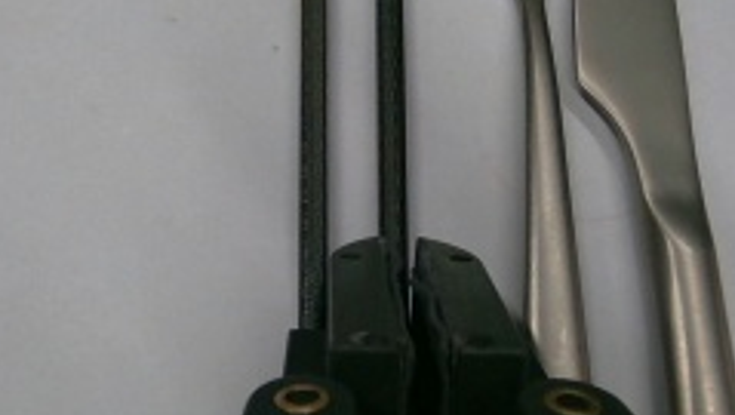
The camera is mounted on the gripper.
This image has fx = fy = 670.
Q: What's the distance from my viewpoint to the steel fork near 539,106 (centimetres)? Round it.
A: 13
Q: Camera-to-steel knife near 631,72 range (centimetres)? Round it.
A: 13
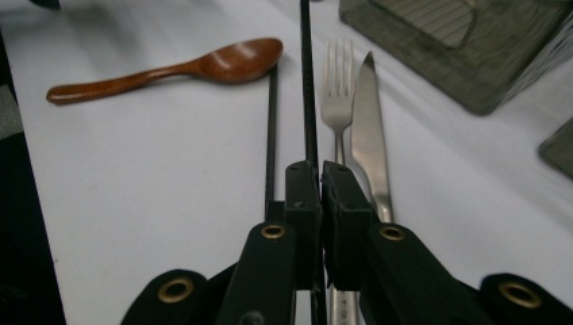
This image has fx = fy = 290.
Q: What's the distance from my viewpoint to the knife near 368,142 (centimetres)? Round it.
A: 18
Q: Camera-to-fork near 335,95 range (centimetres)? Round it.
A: 21
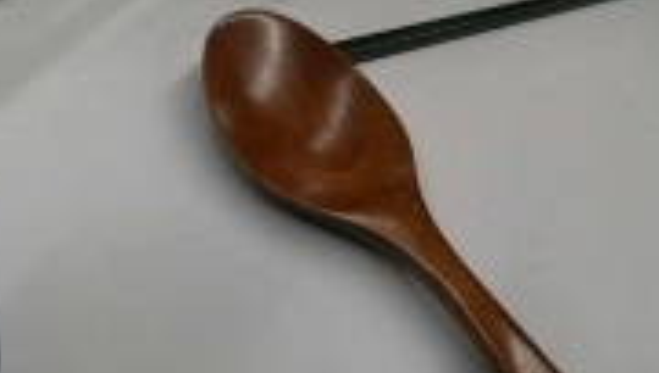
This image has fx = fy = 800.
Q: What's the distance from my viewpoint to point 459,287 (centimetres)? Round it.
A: 16
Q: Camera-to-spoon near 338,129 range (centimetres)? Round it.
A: 19
